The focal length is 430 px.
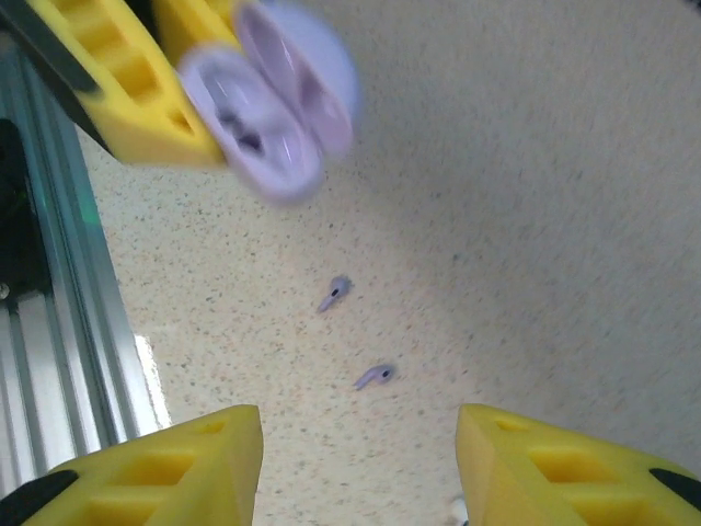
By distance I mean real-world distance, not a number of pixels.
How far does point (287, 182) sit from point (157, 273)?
0.300 meters

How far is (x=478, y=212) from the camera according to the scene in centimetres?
39.8

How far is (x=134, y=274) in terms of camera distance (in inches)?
14.69

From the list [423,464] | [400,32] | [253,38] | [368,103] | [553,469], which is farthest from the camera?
[400,32]

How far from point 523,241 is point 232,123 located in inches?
12.95

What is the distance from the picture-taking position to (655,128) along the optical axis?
1.431ft

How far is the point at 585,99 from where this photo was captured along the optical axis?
0.450 metres

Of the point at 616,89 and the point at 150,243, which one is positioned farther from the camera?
the point at 616,89

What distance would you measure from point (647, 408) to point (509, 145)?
262 millimetres

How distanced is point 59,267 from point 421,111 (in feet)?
1.225

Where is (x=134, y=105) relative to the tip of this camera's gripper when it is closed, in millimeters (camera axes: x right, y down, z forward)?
(-60, -78, 20)

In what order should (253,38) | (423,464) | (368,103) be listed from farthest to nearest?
1. (368,103)
2. (423,464)
3. (253,38)

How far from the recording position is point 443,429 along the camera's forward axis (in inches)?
12.87

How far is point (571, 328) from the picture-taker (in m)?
0.357

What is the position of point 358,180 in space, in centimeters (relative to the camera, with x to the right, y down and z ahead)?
(0.6, -8.3, 41.1)

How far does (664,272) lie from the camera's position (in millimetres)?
377

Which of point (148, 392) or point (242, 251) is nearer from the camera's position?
point (148, 392)

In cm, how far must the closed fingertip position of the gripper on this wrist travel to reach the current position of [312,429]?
25.2

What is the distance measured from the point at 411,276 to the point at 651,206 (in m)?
0.242

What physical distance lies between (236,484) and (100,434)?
314mm

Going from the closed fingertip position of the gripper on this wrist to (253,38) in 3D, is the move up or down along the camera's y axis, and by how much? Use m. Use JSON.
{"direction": "up", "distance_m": 0.097}

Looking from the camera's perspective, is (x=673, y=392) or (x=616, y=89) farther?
(x=616, y=89)

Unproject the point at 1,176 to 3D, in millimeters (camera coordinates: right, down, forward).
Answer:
(-318, -82, 385)

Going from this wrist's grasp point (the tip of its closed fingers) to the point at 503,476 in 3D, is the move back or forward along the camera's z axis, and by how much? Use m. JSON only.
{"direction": "back", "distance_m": 0.027}

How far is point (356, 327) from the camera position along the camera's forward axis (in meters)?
0.357

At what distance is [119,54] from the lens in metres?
0.113

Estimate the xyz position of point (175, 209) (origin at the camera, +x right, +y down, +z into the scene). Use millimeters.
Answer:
(-164, -54, 398)
